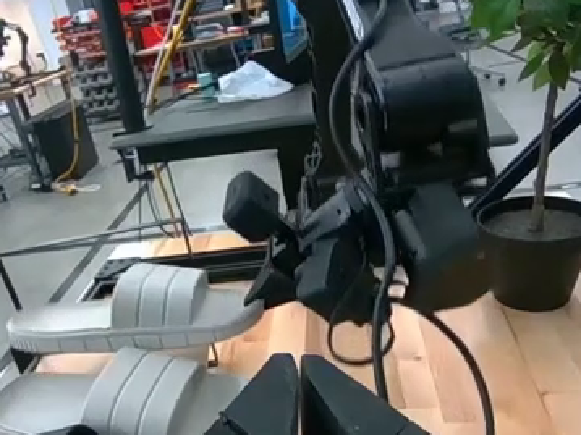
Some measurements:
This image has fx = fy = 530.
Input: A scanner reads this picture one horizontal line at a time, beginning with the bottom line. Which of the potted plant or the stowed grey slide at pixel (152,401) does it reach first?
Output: The stowed grey slide
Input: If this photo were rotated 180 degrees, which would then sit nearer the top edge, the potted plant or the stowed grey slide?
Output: The stowed grey slide
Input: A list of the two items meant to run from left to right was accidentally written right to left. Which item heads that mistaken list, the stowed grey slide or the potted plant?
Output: The potted plant
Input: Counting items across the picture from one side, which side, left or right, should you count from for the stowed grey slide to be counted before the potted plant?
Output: Left
